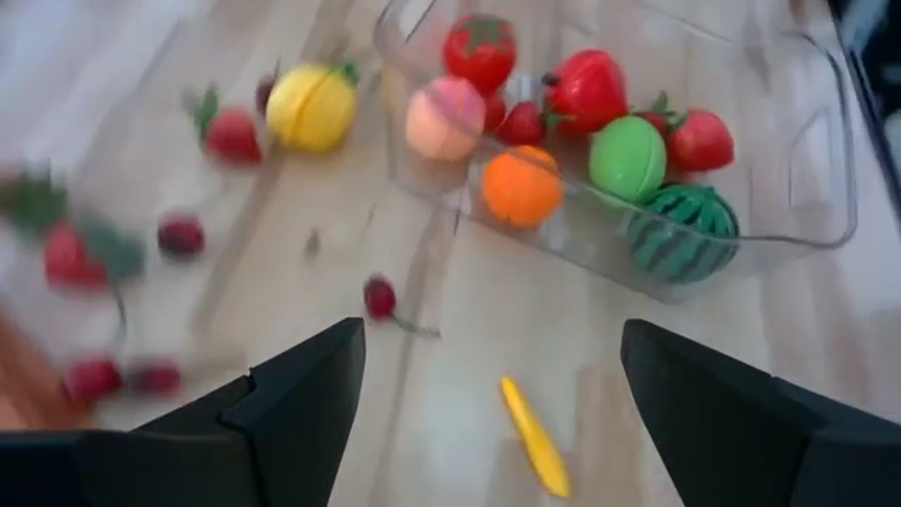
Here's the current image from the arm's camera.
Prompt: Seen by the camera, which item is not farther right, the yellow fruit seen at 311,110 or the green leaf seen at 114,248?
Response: the green leaf

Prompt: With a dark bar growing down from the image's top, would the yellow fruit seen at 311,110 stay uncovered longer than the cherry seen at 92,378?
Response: no

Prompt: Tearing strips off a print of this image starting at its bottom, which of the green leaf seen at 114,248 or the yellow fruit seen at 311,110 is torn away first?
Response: the green leaf

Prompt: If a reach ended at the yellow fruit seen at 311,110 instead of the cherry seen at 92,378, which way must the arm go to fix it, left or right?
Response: left

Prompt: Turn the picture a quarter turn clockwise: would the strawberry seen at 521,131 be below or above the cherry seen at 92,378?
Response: below

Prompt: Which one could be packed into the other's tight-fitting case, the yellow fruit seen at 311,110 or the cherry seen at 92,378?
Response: the cherry

